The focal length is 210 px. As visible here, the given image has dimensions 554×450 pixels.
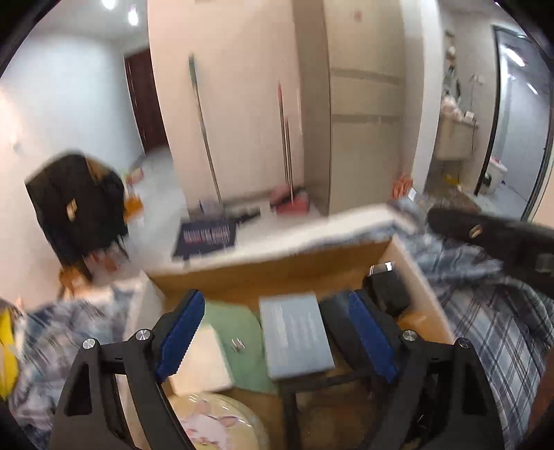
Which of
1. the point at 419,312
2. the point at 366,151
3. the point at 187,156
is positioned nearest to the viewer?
the point at 419,312

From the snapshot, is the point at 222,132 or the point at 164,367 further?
the point at 222,132

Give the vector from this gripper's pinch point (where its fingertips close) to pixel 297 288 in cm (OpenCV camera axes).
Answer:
(2.0, 1.6, 6.2)

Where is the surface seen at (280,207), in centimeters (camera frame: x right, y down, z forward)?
(3.0, -18.7, 151.2)

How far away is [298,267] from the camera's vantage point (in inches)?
7.53

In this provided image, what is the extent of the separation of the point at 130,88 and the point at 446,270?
14.913 feet

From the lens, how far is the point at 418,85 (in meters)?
0.949

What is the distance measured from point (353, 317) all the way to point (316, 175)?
1.369m

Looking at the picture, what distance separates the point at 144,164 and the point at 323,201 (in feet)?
10.336

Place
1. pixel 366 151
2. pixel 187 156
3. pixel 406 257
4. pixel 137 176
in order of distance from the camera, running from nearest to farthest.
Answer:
pixel 406 257, pixel 366 151, pixel 187 156, pixel 137 176

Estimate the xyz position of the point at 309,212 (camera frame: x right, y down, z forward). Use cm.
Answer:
(23.8, -15.9, 154.3)

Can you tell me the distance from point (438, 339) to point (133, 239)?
1910mm

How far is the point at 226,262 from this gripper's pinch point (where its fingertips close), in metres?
0.063

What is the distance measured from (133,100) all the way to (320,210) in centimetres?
388.9

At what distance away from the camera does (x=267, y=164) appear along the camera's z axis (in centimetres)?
150.9

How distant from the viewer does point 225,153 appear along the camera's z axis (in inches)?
54.18

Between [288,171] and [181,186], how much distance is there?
0.789m

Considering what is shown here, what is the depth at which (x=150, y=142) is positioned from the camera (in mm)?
3271

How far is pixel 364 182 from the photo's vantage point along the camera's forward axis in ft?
4.098

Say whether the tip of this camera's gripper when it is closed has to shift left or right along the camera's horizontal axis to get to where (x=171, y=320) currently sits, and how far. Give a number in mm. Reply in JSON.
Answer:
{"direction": "left", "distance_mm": 46}

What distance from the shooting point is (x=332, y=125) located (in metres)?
0.969

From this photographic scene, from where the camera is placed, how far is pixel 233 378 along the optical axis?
5.19 inches

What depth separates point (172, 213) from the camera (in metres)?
1.706

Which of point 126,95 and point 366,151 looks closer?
point 366,151

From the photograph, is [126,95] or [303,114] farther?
[126,95]

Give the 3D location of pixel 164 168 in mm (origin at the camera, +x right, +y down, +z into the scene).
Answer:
(-1614, -946, 2659)

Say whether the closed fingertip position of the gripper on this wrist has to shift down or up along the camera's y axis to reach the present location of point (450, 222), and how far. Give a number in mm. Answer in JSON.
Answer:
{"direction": "up", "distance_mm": 41}
